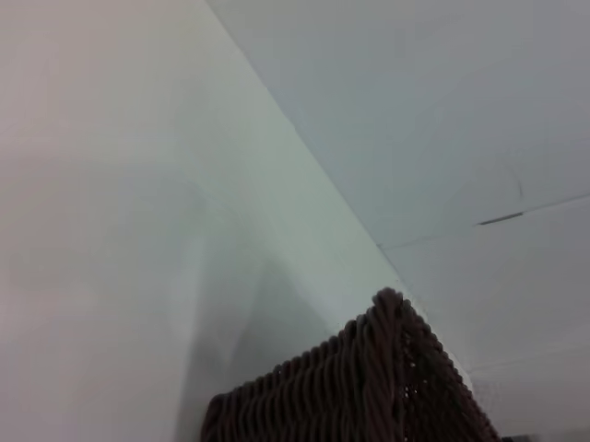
Check whether pixel (503, 28) lies at a greater depth than pixel (495, 307).
Nope
Let me know the depth of pixel (212, 146). [millimetres] Leave out the unit.
348
Distance between pixel (495, 307) and pixel (510, 226) please
[millimetres] Leave out the unit.
160
Which one is closer up, pixel (461, 257) or pixel (461, 164)?
pixel (461, 164)
how far is it pixel (212, 146) to pixel (461, 164)
[millimetres] Leave out the unit.
271
Give me the depth of pixel (445, 173). [millimetres] Leave out the unit.
532
